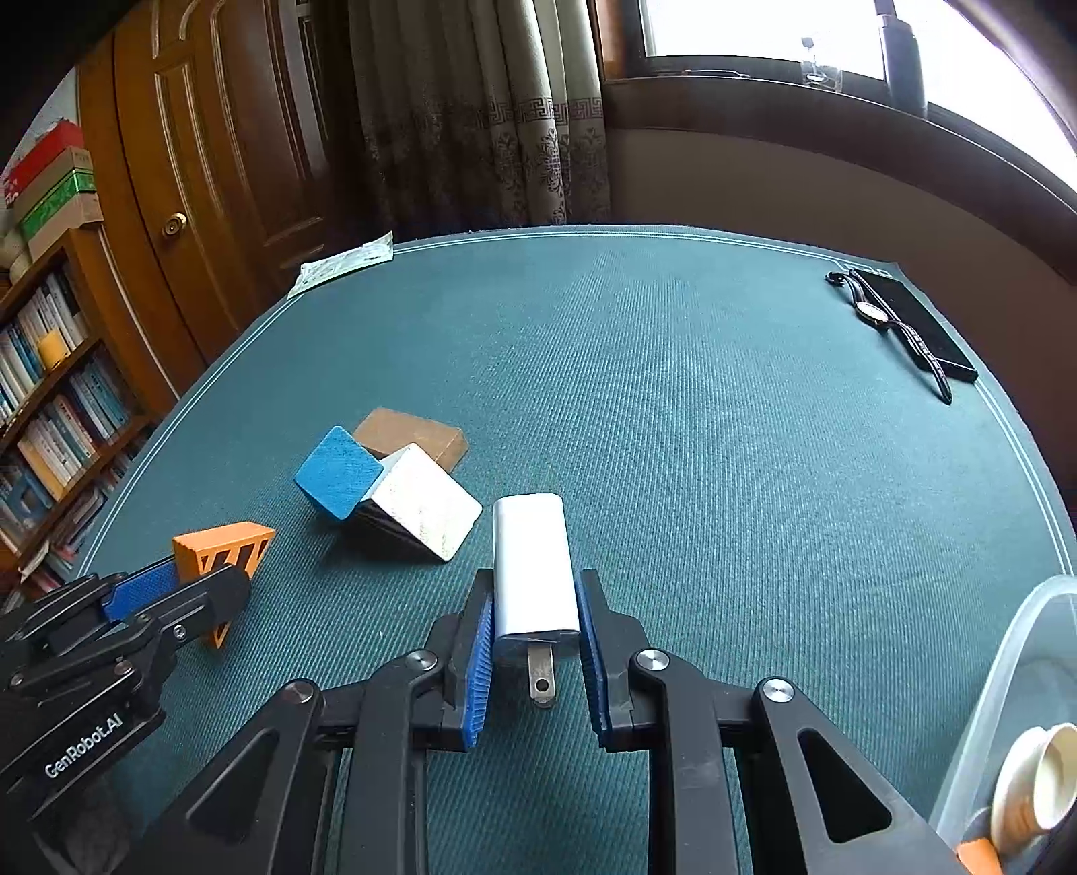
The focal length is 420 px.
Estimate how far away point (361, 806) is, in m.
0.040
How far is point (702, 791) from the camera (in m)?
0.043
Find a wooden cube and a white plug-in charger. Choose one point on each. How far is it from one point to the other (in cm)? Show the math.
Wooden cube: pixel (387, 429), depth ≈ 19.7 cm
White plug-in charger: pixel (536, 621), depth ≈ 9.3 cm
Gap in the image plane ≈ 9.5 cm
Depth gap = 19.7 − 9.3 = 10.4 cm
Straight-line distance = √(gap in the image plane² + depth gap²) = √(9.5² + 10.4²) = 14.1 cm
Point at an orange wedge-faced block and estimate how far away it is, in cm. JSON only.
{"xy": [241, 545], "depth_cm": 12.8}
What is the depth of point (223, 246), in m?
0.711
